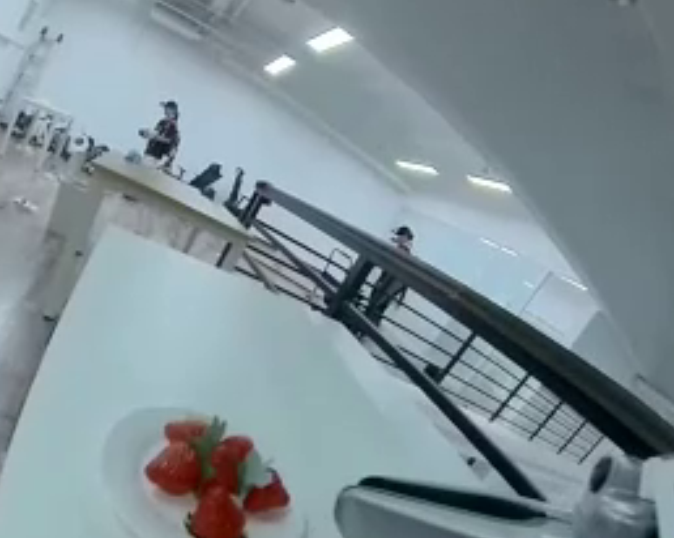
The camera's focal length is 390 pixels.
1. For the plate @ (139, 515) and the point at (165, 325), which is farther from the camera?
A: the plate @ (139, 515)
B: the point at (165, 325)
B
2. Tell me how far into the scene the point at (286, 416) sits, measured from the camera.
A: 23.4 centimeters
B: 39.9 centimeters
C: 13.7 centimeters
B
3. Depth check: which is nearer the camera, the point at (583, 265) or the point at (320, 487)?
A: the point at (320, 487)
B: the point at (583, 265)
A
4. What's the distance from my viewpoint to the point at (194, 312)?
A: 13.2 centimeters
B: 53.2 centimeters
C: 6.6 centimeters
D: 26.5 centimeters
B
